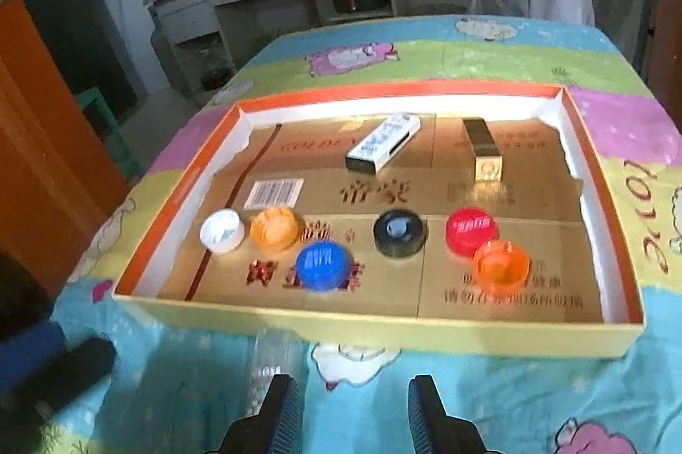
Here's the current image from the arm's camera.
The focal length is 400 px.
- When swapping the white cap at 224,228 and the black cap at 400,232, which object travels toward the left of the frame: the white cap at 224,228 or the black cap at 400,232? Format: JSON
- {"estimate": "the black cap"}
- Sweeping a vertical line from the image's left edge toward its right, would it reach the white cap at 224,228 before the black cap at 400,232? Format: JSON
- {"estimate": "yes"}
